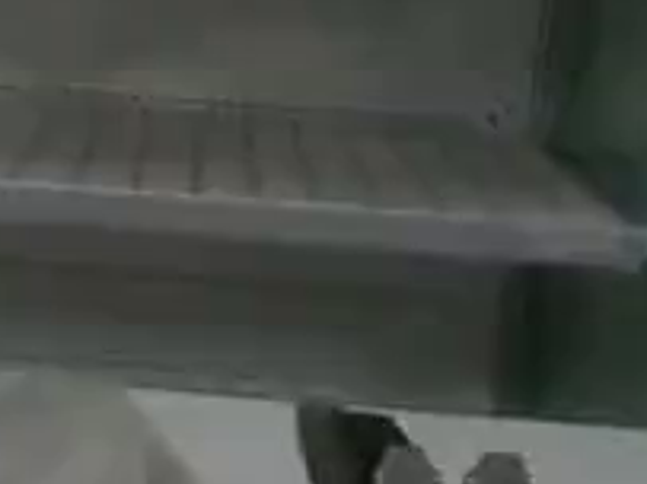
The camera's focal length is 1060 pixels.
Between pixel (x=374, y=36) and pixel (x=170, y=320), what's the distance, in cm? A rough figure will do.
Somewhere around 44 cm.

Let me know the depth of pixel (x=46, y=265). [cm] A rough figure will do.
Somewhere near 134 cm.

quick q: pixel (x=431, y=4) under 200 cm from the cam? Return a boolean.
True

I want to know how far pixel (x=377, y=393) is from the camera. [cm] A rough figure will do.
Pixel (x=377, y=393) sits about 143 cm away.

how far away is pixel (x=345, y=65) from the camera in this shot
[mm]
1332 mm, roughly.

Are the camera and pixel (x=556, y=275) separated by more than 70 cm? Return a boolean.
True

